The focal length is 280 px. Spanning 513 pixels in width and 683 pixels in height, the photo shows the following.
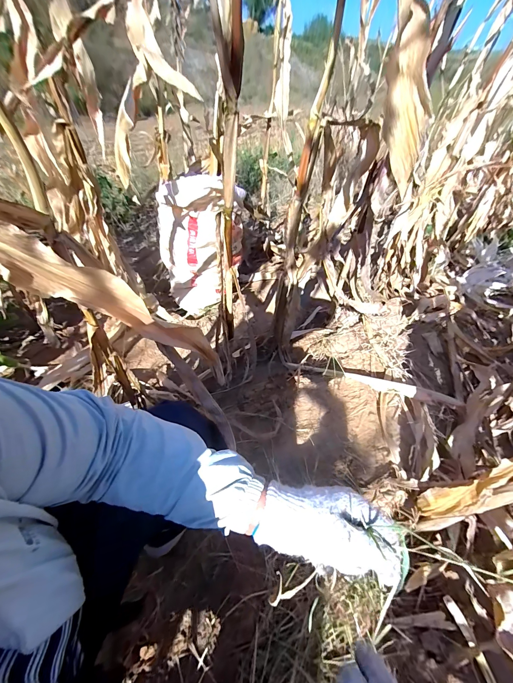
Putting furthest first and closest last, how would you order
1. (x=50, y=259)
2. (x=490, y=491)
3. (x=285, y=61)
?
1. (x=285, y=61)
2. (x=490, y=491)
3. (x=50, y=259)

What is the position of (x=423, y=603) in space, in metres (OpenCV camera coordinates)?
(0.406, 0.638, 0.675)

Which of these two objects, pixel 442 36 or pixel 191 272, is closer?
pixel 442 36

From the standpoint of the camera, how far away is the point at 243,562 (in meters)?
0.658

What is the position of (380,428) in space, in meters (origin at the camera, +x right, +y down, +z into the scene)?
(0.415, 0.292, 0.932)

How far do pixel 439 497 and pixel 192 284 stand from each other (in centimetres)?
117.2

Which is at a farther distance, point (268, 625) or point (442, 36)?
point (442, 36)

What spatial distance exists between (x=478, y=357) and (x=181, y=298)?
4.600 feet

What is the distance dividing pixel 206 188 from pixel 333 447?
1.041 meters

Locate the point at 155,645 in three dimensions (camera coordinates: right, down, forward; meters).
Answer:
(-0.204, 0.611, 0.558)

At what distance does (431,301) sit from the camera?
1331 millimetres

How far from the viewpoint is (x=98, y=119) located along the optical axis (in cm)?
77.4

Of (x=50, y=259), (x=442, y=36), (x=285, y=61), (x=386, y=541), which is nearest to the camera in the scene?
(x=386, y=541)

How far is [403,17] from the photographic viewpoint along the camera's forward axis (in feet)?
1.420

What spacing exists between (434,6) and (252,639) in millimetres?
1525

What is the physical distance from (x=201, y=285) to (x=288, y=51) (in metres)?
1.093

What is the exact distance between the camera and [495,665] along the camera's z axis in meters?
0.601

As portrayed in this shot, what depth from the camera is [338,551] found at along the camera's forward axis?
283mm

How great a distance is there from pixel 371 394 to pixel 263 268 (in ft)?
3.523

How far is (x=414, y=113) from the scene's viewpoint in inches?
18.32

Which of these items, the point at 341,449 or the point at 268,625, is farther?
the point at 341,449

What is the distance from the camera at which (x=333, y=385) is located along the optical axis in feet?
3.648

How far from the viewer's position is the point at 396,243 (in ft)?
4.552
